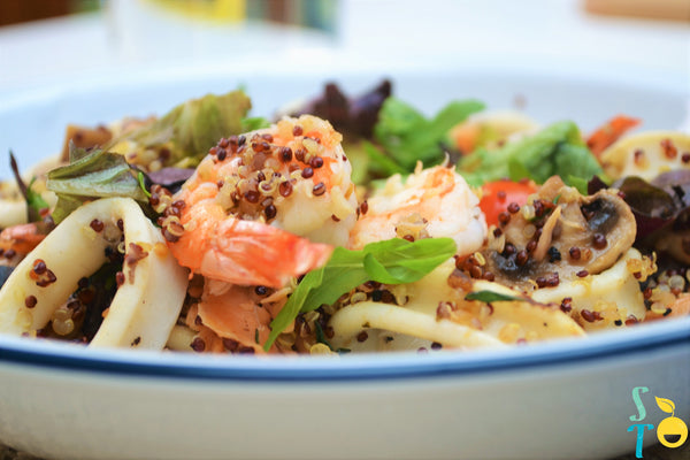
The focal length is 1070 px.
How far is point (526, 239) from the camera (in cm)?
27.4
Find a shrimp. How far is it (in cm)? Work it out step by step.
Position in the image: (266, 205)
Opposite edges: (176, 255), (346, 159)
Size in pixels = sqrt((346 - 176)^2 + (255 - 159)^2) = 195 px
Real size: about 4.5 cm
Depth = focal length * real size / size in pixels = 1070 * 4.5 / 195 = 24.7 cm
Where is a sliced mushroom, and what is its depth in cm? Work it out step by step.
Position in the image: (561, 237)
Opposite edges: (483, 268), (631, 213)
Size in pixels = sqrt((631 - 483)^2 + (268 - 213)^2) = 158 px
Real size: about 4.0 cm
Depth = focal length * real size / size in pixels = 1070 * 4.0 / 158 = 27.1 cm
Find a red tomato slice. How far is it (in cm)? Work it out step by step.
Position in the image: (504, 197)
Opposite edges: (482, 208), (533, 182)
Size in pixels = sqrt((533 - 482)^2 + (208 - 182)^2) = 57 px
Real size: about 1.6 cm
Depth = focal length * real size / size in pixels = 1070 * 1.6 / 57 = 30.0 cm
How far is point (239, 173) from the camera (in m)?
0.255
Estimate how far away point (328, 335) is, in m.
0.257
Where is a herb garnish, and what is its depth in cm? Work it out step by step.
Position in the image: (362, 270)
Opposite edges: (270, 323), (450, 238)
Size in pixels = sqrt((450 - 270)^2 + (323 - 238)^2) = 199 px
Real size: about 4.6 cm
Depth = focal length * real size / size in pixels = 1070 * 4.6 / 199 = 24.7 cm
